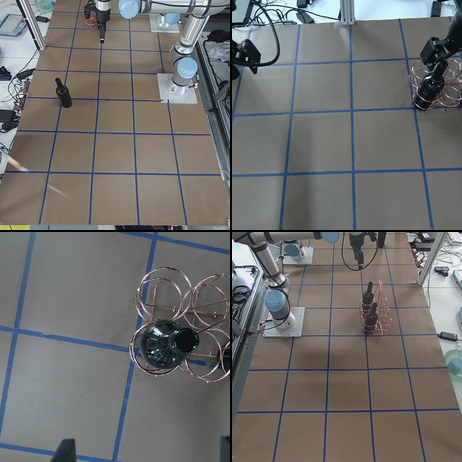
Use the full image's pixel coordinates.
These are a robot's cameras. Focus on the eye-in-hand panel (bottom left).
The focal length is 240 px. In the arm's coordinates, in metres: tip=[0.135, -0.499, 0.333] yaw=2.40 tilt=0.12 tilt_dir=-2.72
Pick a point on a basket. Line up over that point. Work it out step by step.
Basket: pixel (204, 293)
Going straight down, the gripper lands at: (127, 385)
Offset right in the picture: about 0.163 m
Offset up in the picture: about 0.189 m
Picture right, in the arm's axes = (cos(yaw), sin(yaw)) = (cos(2.40), sin(2.40)) = (-0.737, 0.675)
Picture up, in the arm's axes = (-sin(yaw), cos(yaw)) = (-0.675, -0.737)
Move = offset right * picture right + offset up * picture up = 0.163 * (-0.737, 0.675) + 0.189 * (-0.675, -0.737) = (-0.248, -0.029) m
Target = tip + move = (0.135, -0.499) + (-0.248, -0.029) = (-0.113, -0.528) m
Distance to move = sqrt((-0.248)^2 + (-0.029)^2) = 0.250 m
Lined up to begin with (within 0.02 m)? 0.250 >= 0.02, so no
